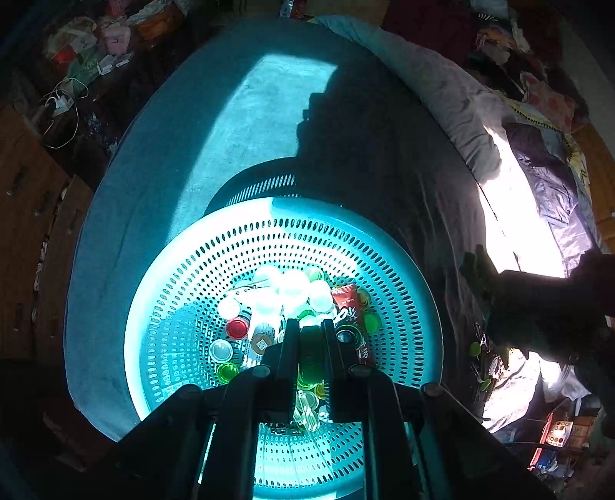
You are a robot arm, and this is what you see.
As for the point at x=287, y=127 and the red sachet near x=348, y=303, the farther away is the point at x=287, y=127.
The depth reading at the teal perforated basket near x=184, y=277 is 236 mm.
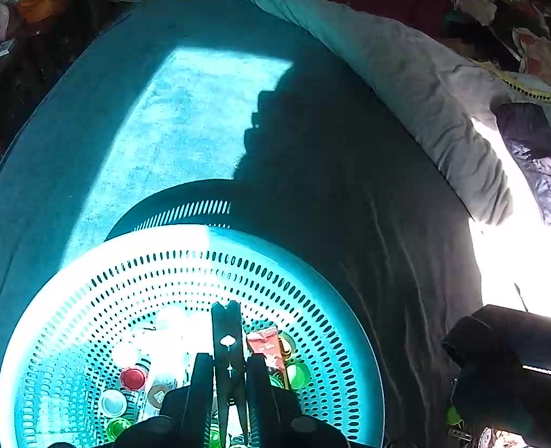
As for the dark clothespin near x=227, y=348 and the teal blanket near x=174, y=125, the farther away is the teal blanket.
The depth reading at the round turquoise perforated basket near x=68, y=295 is 255 mm.
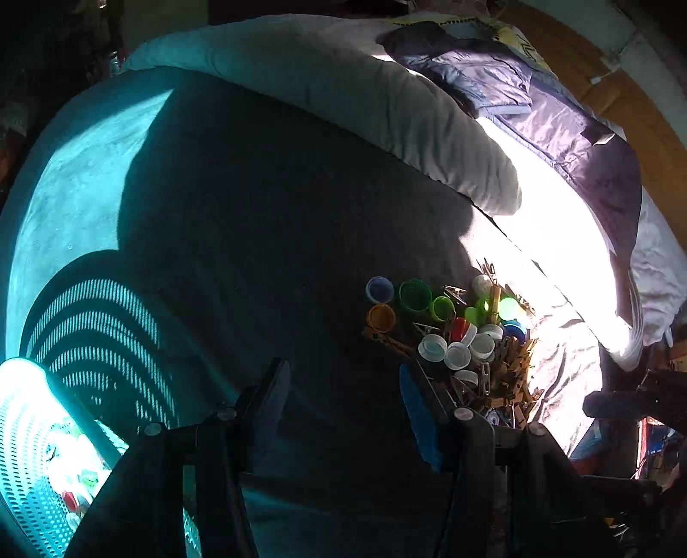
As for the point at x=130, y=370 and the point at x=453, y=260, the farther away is the point at x=453, y=260.
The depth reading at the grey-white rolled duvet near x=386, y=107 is 309 mm.
